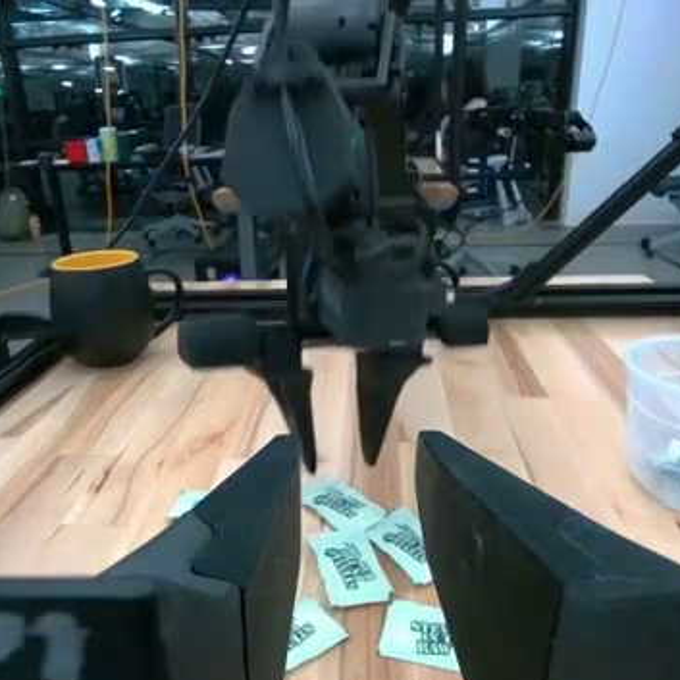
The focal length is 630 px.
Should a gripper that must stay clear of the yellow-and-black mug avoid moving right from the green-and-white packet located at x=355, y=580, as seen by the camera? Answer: no
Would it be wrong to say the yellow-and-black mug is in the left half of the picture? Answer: no
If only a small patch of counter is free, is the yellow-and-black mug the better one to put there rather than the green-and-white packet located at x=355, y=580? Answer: no
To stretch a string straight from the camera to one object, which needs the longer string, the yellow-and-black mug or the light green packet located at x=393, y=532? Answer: the yellow-and-black mug
